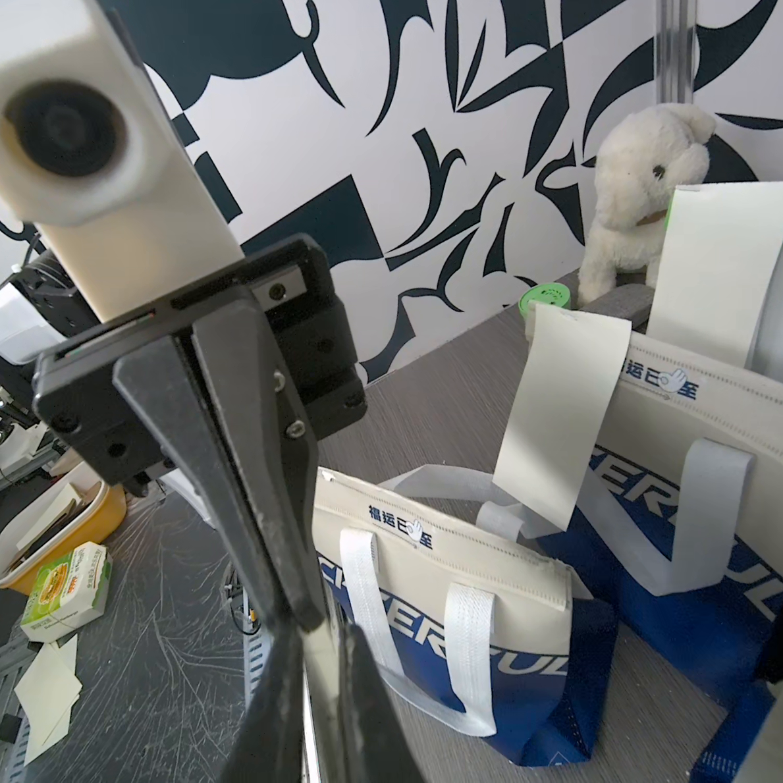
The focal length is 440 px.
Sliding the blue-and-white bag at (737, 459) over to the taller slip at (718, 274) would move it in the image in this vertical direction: up.
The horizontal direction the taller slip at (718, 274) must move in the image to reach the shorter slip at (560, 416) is left.
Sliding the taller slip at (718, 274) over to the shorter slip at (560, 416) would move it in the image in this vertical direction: down.
